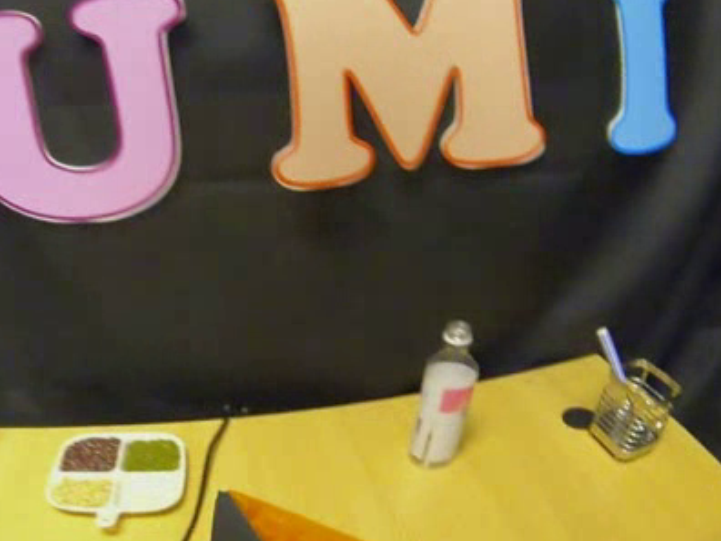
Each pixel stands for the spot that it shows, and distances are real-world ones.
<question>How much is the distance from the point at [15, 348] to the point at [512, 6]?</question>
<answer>Looks like 809 millimetres.</answer>
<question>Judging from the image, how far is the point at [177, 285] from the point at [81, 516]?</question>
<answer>That's roughly 328 millimetres.</answer>
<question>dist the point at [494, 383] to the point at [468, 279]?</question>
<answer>~205 millimetres</answer>
